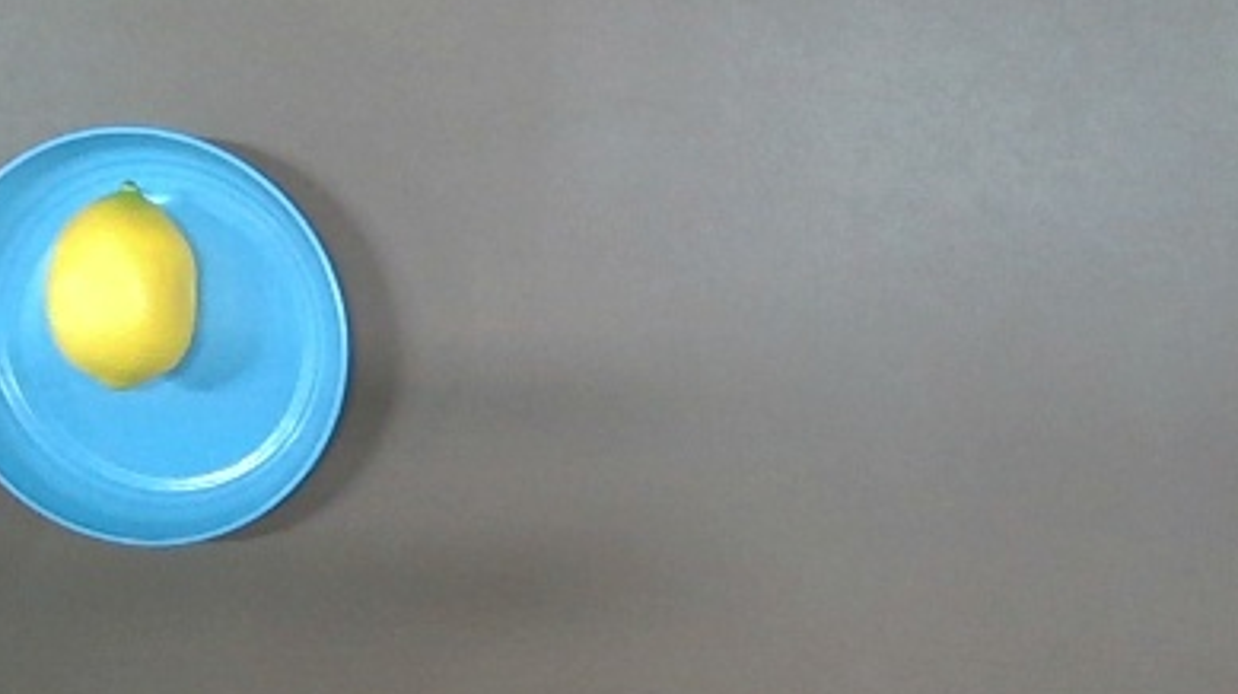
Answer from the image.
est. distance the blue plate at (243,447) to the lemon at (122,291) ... 99 millimetres.
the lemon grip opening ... 67 millimetres.
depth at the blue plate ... 596 millimetres.
